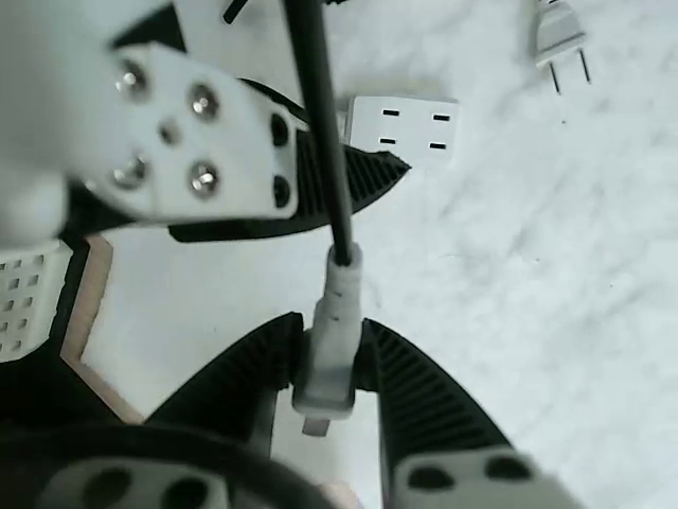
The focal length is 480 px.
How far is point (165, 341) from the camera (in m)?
0.245
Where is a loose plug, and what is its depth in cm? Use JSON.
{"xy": [556, 32], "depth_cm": 20.2}
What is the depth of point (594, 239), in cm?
22.8
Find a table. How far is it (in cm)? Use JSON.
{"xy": [593, 266], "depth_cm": 23.1}
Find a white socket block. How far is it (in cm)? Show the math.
Location: (403, 126)
Edges: (347, 127), (456, 134)
Apparent span = √((456 - 347)² + (134 - 127)²) = 109 px
Actual span ≈ 5.0 cm
Depth = focal length × actual span / apparent span = 480 × 5.0 / 109 = 22.0 cm
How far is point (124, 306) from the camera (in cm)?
24.0
